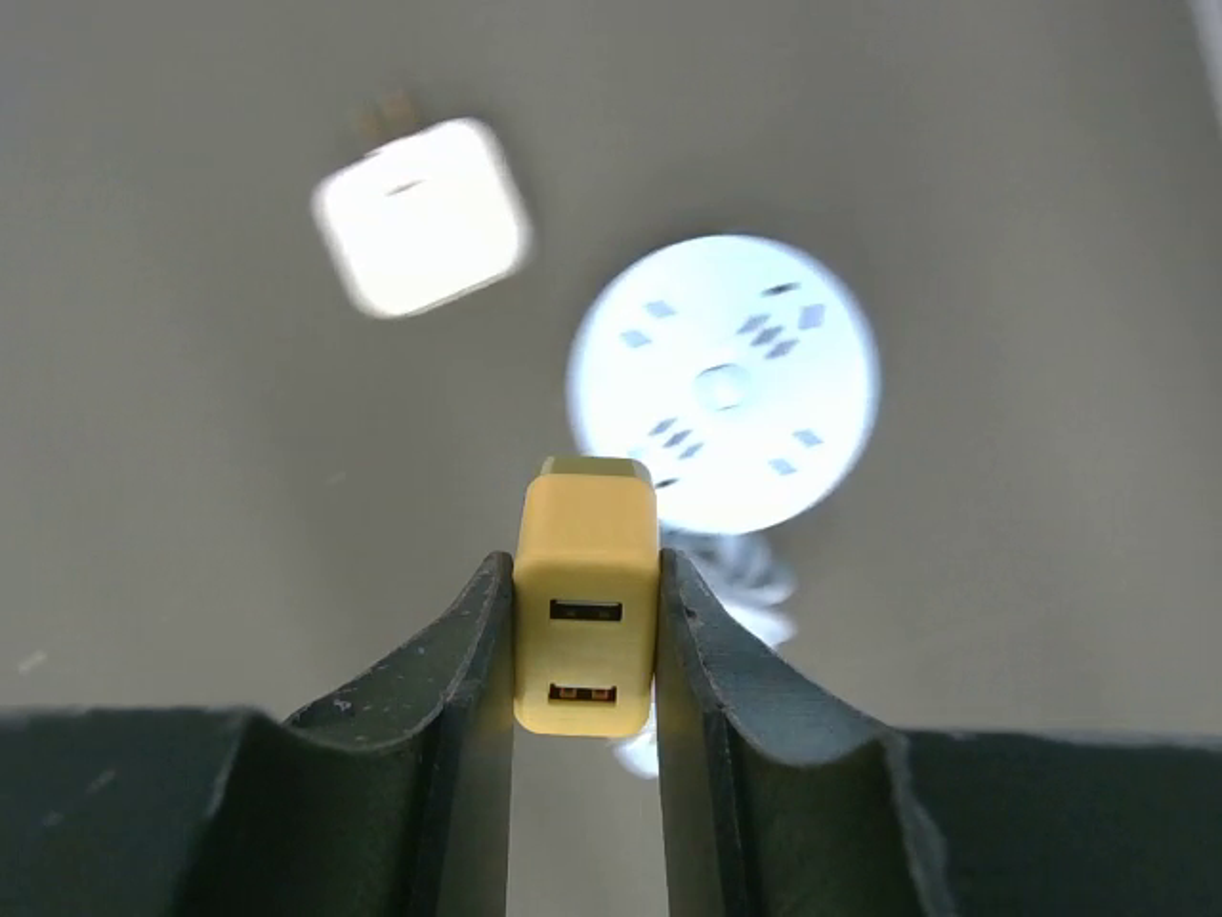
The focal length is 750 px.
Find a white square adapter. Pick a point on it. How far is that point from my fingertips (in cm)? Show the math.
Where the fingertips would meet: at (592, 566), depth ≈ 14.9 cm
White square adapter: at (422, 214), depth ≈ 26.2 cm
Ahead = object depth - fingertip depth = 26.2 - 14.9 = 11.3 cm
Right of the fingertips ≈ -6.2 cm
Down from the fingertips ≈ -10.8 cm
Distance = √(ahead² + right² + down²) = √(11.3² + (-6.2)² + (-10.8)²) = 16.8 cm
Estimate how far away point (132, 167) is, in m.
0.280
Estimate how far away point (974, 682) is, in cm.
29.6
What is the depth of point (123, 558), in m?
0.310
